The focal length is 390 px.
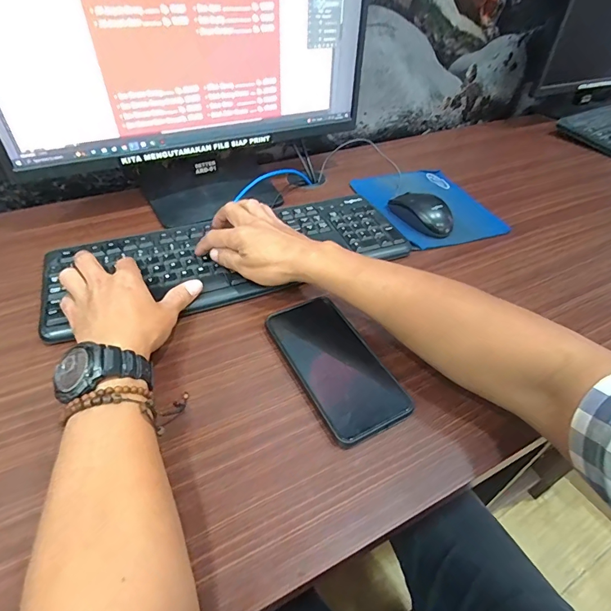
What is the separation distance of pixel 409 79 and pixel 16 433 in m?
0.851

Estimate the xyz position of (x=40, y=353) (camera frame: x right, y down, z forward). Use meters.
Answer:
(-0.266, 0.048, 0.391)

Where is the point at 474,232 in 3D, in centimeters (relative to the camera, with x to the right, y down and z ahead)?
(24.7, -10.7, 57.0)

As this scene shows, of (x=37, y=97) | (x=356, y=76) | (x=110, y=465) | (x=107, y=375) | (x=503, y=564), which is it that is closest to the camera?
(x=110, y=465)

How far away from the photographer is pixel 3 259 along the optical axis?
50.3 centimetres

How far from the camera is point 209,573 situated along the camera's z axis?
262 millimetres

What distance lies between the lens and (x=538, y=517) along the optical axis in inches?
38.92

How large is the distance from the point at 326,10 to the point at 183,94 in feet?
0.737

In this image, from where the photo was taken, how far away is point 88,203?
1.953 feet

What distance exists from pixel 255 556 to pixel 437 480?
15.2 cm

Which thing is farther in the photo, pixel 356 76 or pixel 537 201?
pixel 537 201

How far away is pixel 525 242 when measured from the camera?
0.566 m

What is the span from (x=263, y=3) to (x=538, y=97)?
2.641 feet

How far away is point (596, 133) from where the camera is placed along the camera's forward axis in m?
0.844

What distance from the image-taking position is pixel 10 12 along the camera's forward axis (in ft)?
1.301

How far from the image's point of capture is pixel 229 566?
26.5 centimetres

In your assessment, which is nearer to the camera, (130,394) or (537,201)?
(130,394)

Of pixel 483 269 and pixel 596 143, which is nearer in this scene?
pixel 483 269

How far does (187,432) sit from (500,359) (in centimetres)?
26.4

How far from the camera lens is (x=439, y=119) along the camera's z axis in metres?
0.885

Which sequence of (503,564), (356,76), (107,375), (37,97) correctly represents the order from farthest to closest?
(356,76)
(503,564)
(37,97)
(107,375)

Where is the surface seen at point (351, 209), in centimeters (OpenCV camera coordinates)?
(6.8, -14.0, 57.0)

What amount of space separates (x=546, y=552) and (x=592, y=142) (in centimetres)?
97.6
